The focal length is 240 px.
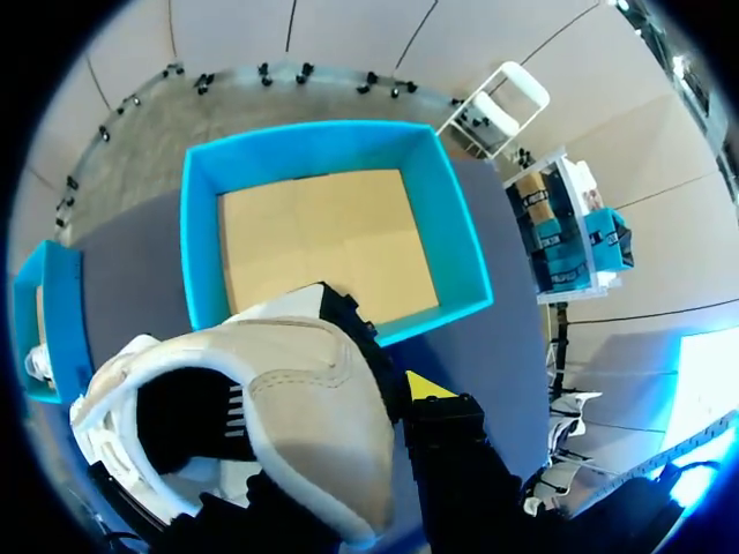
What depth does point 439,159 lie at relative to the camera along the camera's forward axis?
342 mm

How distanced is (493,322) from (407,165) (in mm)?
375

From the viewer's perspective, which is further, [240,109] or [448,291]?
[240,109]

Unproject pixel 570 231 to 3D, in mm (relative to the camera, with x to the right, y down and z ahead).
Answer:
(1124, -320, 1137)

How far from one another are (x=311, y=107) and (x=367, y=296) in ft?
5.023

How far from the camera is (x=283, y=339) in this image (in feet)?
0.251

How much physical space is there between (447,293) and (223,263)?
381 mm

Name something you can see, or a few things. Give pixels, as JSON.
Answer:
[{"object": "held shoe", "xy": [288, 392]}]

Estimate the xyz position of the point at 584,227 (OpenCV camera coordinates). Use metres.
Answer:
(1.001, -0.283, 0.895)

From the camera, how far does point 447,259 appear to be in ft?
1.290

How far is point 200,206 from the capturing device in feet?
0.810

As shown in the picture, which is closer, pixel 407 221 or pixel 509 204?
pixel 407 221

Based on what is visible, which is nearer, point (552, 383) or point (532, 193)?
point (532, 193)

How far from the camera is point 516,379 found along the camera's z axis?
0.503 meters

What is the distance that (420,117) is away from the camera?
5.091 feet

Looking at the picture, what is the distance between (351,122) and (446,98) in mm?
2100

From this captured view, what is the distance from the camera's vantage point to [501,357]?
492 millimetres

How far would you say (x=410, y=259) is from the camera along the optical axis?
0.439 meters
